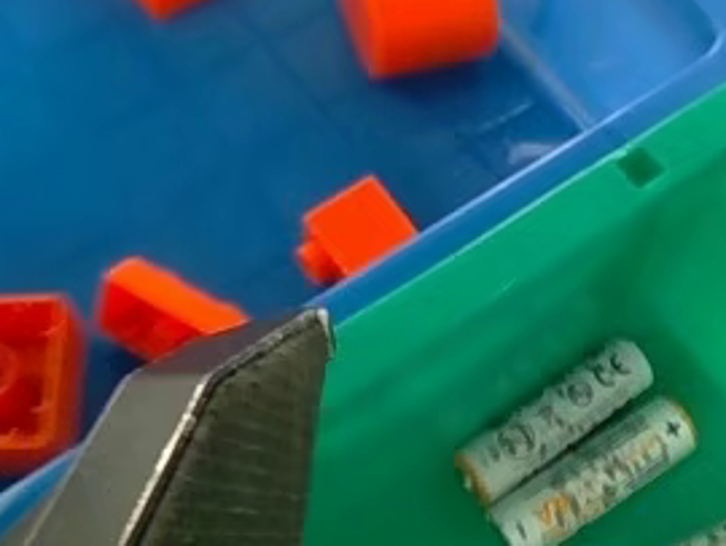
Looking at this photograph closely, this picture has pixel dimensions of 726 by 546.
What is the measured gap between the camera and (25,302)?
0.750 feet

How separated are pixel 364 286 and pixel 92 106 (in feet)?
0.393

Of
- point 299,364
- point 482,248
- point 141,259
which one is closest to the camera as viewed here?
point 299,364

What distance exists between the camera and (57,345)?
0.226 metres

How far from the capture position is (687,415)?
0.224 m

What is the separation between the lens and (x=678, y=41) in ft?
0.740

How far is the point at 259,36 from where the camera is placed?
0.919 ft

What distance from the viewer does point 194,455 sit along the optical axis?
72 mm

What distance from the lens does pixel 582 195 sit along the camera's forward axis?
0.184 metres

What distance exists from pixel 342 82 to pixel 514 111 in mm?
44

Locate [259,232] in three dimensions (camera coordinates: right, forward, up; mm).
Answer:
(-23, 255, 9)

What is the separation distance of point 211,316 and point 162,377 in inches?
5.93

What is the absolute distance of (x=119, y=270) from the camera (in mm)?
233

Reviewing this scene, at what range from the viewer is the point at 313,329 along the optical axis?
0.095 metres

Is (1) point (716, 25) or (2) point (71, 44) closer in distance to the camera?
(1) point (716, 25)

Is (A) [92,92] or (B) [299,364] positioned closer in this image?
(B) [299,364]

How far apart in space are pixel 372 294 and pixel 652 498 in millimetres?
87

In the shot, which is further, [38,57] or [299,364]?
[38,57]

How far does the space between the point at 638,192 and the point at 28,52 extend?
165 mm

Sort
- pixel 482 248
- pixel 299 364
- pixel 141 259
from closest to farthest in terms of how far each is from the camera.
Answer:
pixel 299 364 < pixel 482 248 < pixel 141 259

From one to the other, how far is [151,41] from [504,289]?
140mm

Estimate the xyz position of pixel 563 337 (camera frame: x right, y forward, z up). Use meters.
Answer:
(0.042, 0.220, -0.014)

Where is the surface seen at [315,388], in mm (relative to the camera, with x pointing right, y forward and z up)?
(-4, 97, -10)
